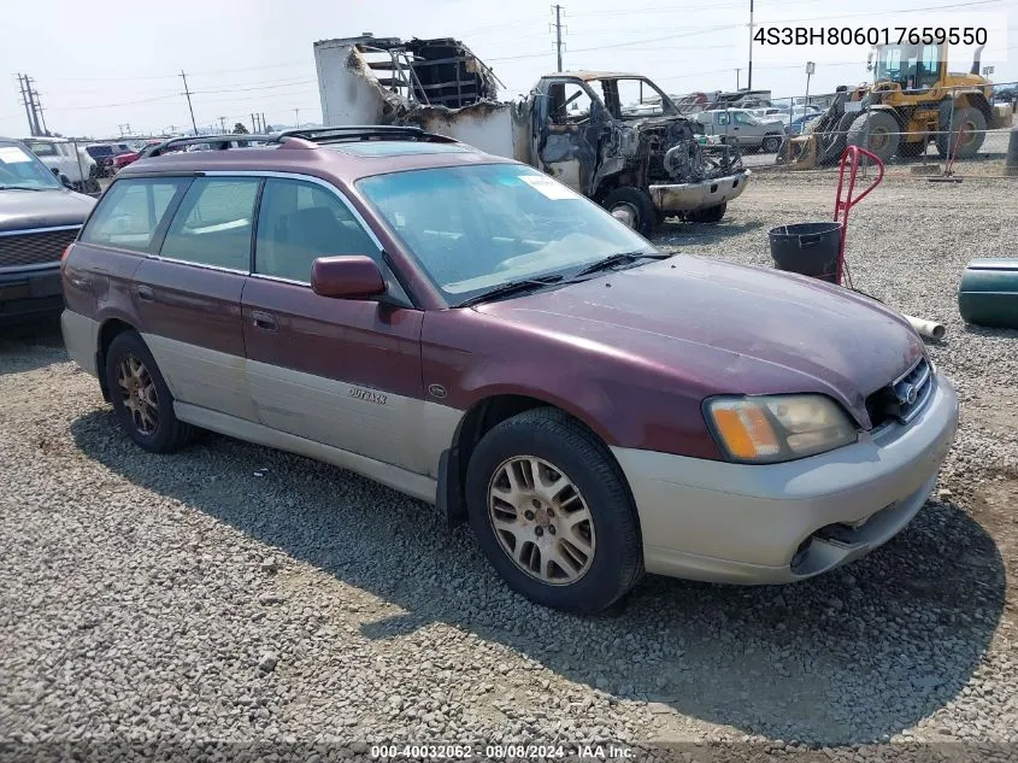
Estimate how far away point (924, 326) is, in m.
5.836
